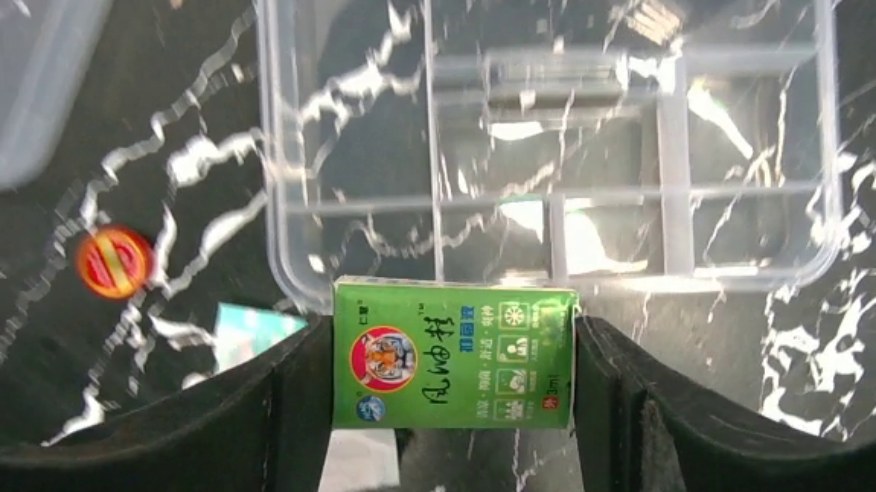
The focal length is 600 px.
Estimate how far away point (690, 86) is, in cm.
23.7
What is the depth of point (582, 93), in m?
0.23
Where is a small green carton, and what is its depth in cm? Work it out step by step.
Pixel: (428, 354)
Edges: (455, 285), (455, 427)
Apparent size = 427 − 285 = 142 px
Real size ≈ 3.3 cm
Depth = focal length × real size ÷ apparent size = 600 × 3.3 ÷ 142 = 13.9 cm
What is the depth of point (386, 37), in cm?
23.0
